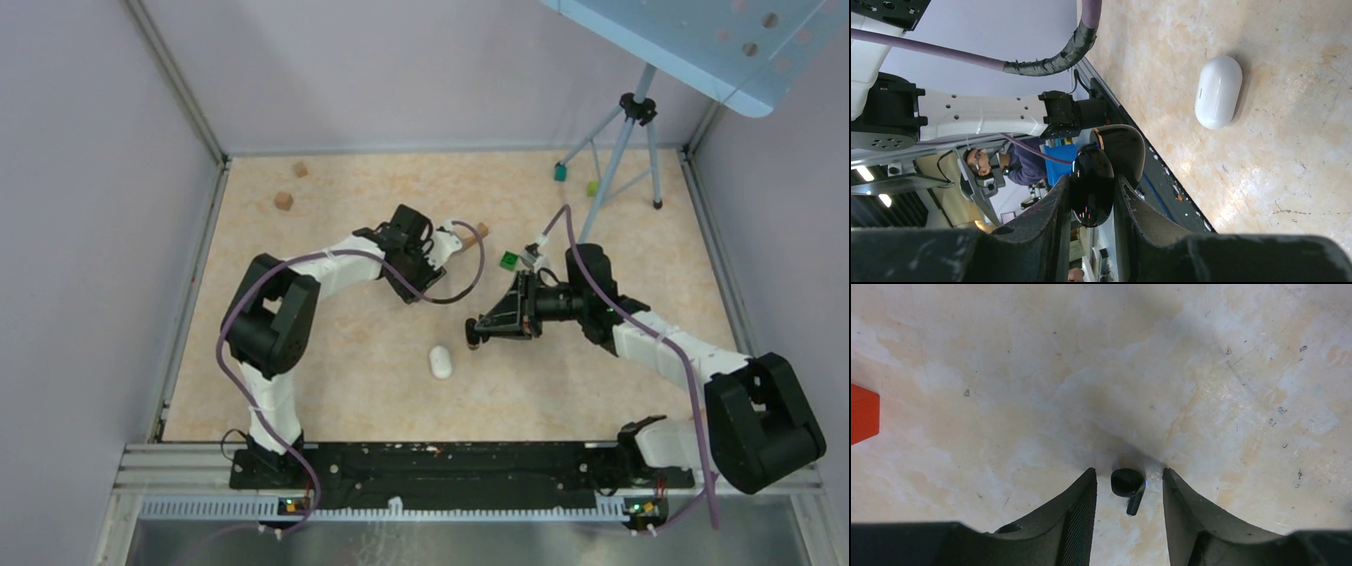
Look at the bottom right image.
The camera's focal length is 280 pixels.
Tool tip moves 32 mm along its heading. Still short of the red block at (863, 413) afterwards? No
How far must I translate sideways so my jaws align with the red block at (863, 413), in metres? Should be 0.135 m left.
